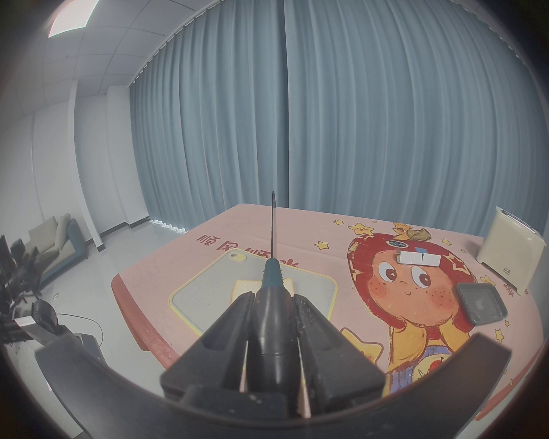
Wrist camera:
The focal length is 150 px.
range to the spot at pixel (260,200)	125 centimeters
deeper object, the spot at pixel (248,157) vs the spot at pixel (385,230)	The spot at pixel (248,157)
depth to the spot at pixel (149,181)	202 centimeters
the spot at pixel (264,229) vs the spot at pixel (300,319) depth delta	40 centimeters
distance from camera to the spot at pixel (388,145)	72 centimeters
the spot at pixel (388,145) / the spot at pixel (264,229) distance	91 centimeters
